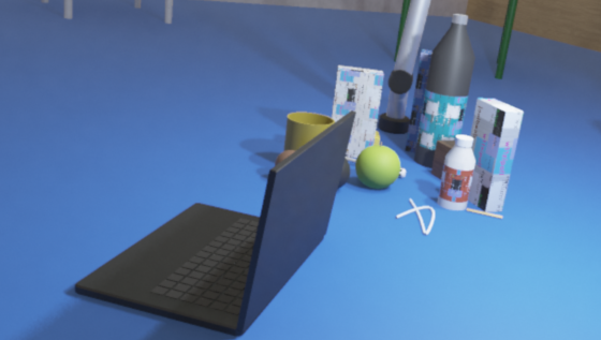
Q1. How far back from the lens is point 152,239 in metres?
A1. The distance between the lens and point 152,239 is 1.00 meters.

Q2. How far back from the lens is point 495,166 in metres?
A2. The distance between the lens and point 495,166 is 1.25 meters.

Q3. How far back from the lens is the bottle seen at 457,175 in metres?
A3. The distance between the lens and the bottle seen at 457,175 is 1.25 meters.

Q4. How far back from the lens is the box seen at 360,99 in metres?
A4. The distance between the lens and the box seen at 360,99 is 1.46 meters.

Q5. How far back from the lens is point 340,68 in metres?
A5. The distance between the lens and point 340,68 is 1.46 meters.

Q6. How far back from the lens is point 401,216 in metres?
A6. The distance between the lens and point 401,216 is 1.21 meters.

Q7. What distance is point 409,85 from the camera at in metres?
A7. Point 409,85 is at a depth of 1.69 meters.

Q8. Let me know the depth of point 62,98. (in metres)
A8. Point 62,98 sits 1.69 meters from the camera.

